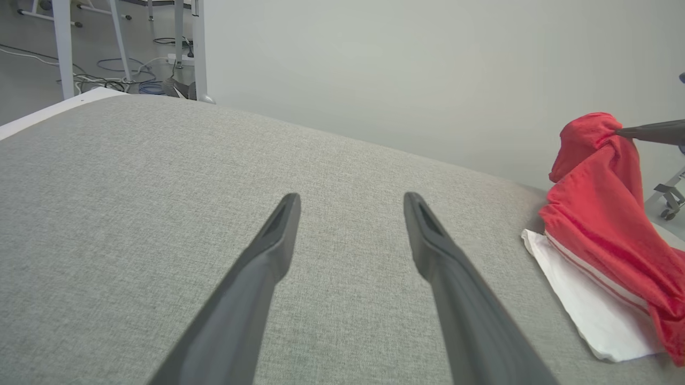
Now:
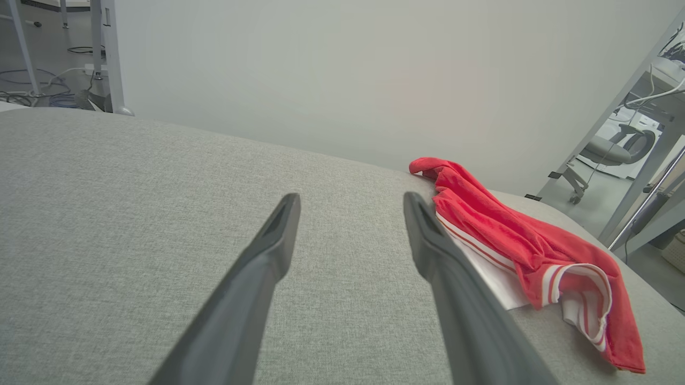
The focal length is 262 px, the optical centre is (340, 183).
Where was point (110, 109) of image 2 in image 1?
[194, 97]
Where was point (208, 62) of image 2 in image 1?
[288, 51]
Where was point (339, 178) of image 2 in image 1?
[428, 181]
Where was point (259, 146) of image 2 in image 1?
[341, 140]
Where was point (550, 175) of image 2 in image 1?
[657, 188]
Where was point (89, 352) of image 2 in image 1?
hidden
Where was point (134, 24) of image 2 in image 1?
[220, 13]
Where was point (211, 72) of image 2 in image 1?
[289, 62]
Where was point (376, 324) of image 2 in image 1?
hidden
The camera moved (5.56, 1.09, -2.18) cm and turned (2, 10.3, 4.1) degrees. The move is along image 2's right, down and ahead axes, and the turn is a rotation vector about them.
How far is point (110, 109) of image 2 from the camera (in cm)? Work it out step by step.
Same point in image 1: (194, 97)
Lens distortion: too large to triangulate
Depth ~ 65.3 cm
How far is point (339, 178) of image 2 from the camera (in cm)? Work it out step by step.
Same point in image 1: (428, 181)
Lens distortion: small
Corrected for the turn = (428, 181) rotated by (-2, -10.3, -4.1) degrees = (378, 186)
Disparity in x = 378 - 339 = 39 px
Pixels from centre = 378 - 340 = 38 px
Depth = (focal length * move right - pixels from centre * move ahead) / disparity = (262 * 5.56 - 38 * (-2.18)) / 39 = (1456.72 - (-82.84)) / 39 = 1539.56 / 39 = 39.5 cm
